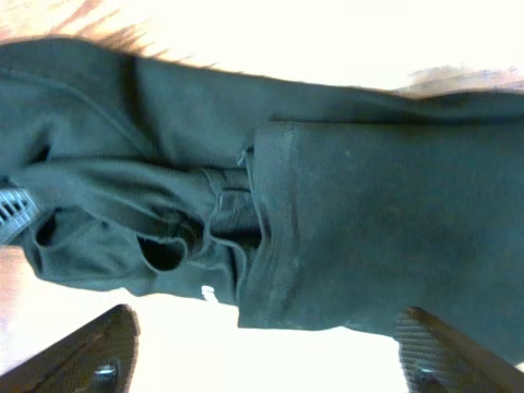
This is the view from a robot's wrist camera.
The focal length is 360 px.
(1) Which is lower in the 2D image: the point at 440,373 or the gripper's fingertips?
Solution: the point at 440,373
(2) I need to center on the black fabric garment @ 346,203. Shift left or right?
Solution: right
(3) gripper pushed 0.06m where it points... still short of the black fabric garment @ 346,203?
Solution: yes
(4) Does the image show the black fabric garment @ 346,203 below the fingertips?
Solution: no
